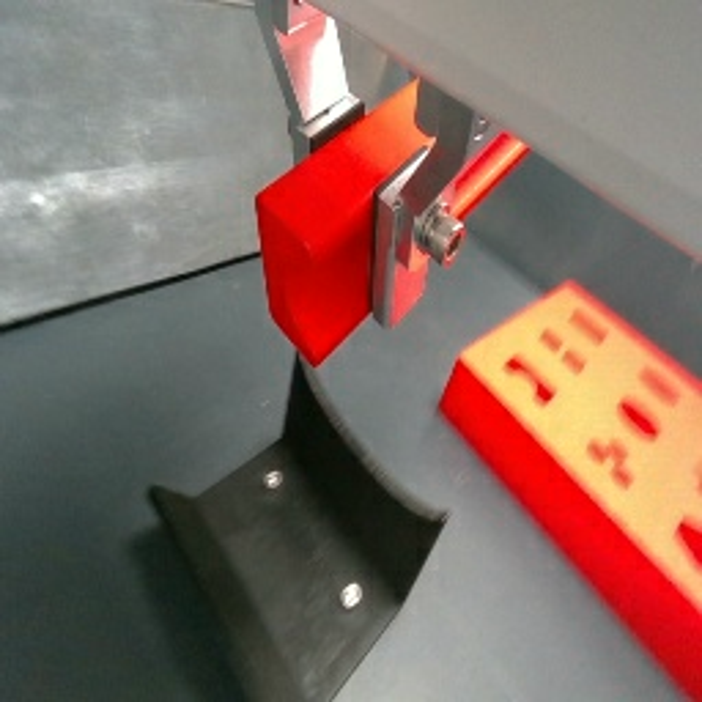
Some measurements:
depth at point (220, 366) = 35.0 centimeters
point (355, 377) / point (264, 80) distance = 28.3 centimeters
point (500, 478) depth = 35.1 centimeters
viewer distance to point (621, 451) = 33.5 centimeters
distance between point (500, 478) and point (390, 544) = 14.1 centimeters
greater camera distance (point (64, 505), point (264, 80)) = Point (264, 80)
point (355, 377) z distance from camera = 38.4 centimeters
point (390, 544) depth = 25.4 centimeters
